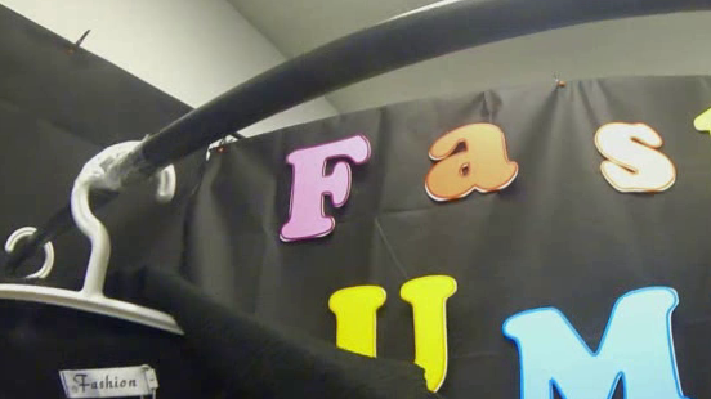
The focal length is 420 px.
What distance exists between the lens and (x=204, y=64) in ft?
7.041

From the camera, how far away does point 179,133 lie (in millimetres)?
170

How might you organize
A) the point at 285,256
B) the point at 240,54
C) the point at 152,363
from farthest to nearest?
the point at 240,54, the point at 285,256, the point at 152,363

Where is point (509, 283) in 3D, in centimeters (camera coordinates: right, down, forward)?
(30.1, 18.7, 75.3)

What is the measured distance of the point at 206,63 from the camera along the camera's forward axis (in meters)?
2.159

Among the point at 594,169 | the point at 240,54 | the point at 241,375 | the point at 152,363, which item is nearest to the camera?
the point at 241,375

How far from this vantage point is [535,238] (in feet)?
2.580

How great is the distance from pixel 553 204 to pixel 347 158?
597 millimetres

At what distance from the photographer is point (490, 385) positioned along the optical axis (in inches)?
25.25

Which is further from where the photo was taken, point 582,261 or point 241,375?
point 582,261

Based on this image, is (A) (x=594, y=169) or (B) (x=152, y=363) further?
(A) (x=594, y=169)

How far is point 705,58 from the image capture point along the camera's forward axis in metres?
1.861

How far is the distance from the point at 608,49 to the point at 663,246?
213.4 centimetres

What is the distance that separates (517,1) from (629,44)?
8.932 feet

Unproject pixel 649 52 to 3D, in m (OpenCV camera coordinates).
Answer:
(1.779, -1.182, 2.002)

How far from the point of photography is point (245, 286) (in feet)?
3.364

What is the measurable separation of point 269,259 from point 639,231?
2.925ft

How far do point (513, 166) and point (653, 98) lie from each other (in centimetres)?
47.1

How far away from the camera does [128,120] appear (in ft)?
3.921

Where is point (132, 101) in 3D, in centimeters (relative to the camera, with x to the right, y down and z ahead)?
(-77.7, -39.7, 122.4)

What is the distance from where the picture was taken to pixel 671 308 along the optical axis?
1.792ft

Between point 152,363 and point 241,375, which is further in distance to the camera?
point 152,363

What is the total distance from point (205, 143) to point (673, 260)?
0.797 meters
